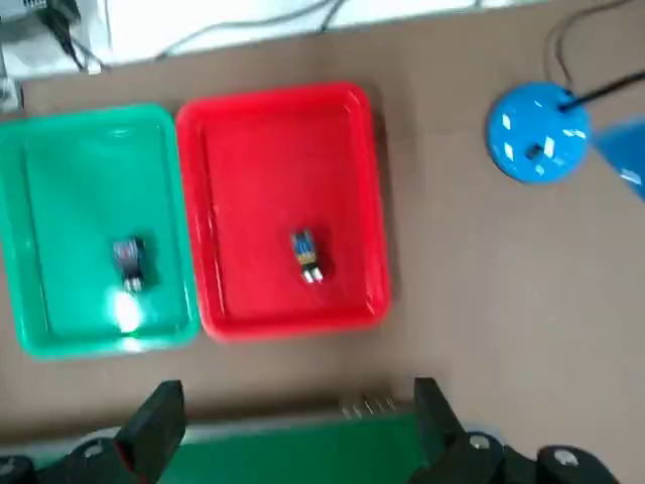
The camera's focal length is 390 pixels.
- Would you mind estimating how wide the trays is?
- 26.3 cm
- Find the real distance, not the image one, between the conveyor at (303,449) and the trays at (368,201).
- 33.8 cm
